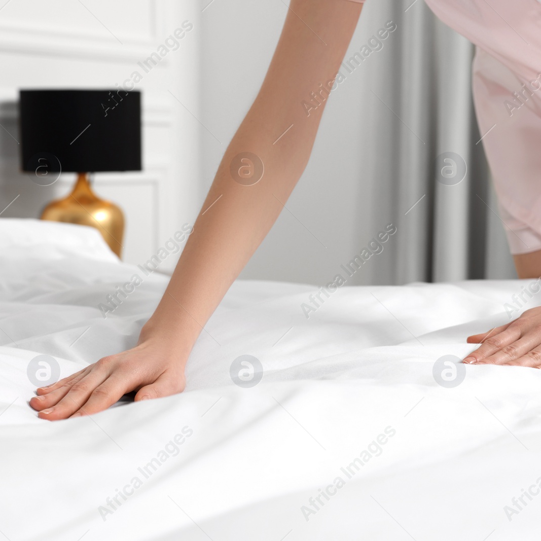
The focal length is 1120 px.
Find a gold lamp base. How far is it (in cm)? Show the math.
Location: (88, 212)
Edge pixels: (56, 200), (122, 231)
Apparent size = √((122 - 56)² + (231 - 200)²) = 73 px
Real size ≈ 17.1 cm
Distance from the camera = focal length × real size / apparent size = 1120 × 17.1 / 73 = 262.4 cm
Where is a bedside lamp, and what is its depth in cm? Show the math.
Location: (80, 148)
Edge pixels: (66, 90), (118, 255)
Apparent size = √((118 - 66)² + (255 - 90)²) = 173 px
Real size ≈ 38.7 cm
Distance from the camera = focal length × real size / apparent size = 1120 × 38.7 / 173 = 250.5 cm
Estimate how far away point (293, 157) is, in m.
1.40
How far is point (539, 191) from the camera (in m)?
1.77
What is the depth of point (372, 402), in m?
0.99
